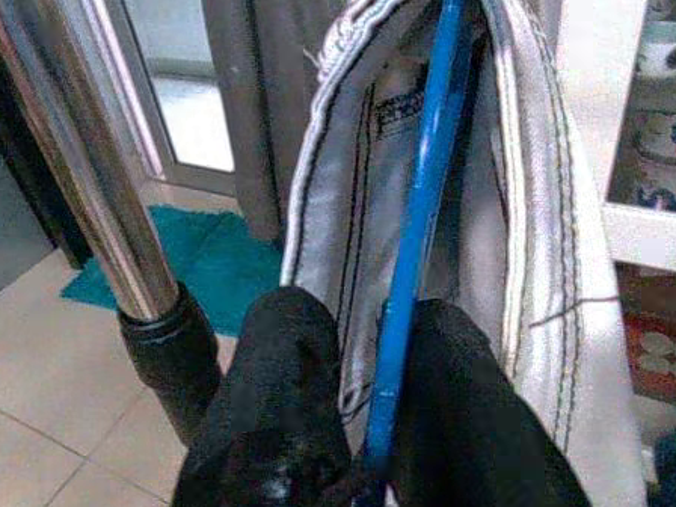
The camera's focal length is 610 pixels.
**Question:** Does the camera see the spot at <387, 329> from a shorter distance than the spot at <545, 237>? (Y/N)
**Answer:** Y

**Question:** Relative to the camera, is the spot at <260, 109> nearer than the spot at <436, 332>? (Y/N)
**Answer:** N

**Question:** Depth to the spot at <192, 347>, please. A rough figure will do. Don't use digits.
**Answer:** twenty-two centimetres

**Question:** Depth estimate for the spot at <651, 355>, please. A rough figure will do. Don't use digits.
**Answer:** eighty-five centimetres

